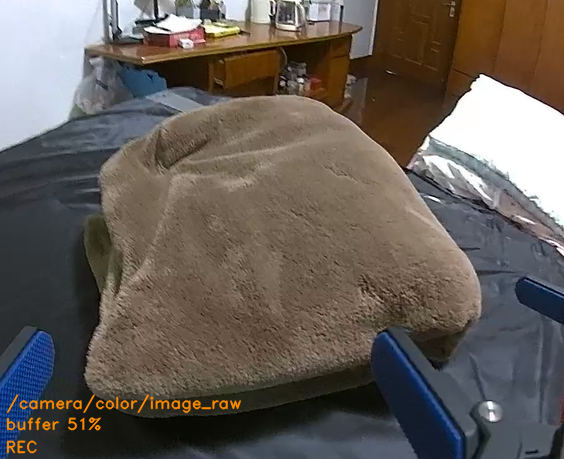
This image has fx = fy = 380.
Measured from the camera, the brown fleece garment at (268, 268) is 18.7 centimeters away.
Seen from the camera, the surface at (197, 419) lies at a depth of 18.4 centimeters.
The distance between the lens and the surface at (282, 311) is 17.1 centimeters.
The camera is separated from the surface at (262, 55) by 152.2 centimeters.
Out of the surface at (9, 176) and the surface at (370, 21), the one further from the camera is the surface at (370, 21).
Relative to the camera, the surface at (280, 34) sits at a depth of 171.7 centimeters.
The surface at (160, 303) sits 16.6 centimeters from the camera.
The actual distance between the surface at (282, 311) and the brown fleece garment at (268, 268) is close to 2.5 centimeters.
